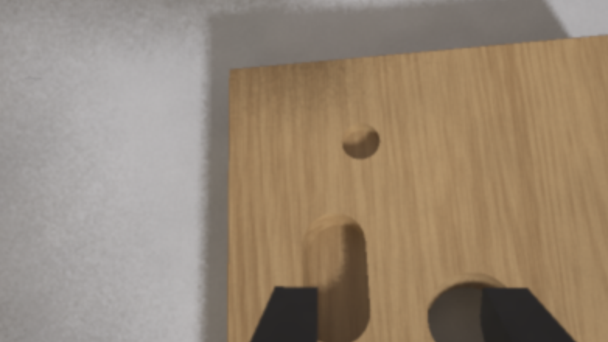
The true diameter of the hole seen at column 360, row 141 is 1.0cm.
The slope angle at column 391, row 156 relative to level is 0 deg.
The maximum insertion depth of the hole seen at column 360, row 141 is 0.4cm.
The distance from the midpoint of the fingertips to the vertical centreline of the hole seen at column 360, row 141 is 4.8cm.
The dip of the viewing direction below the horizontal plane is 69 deg.
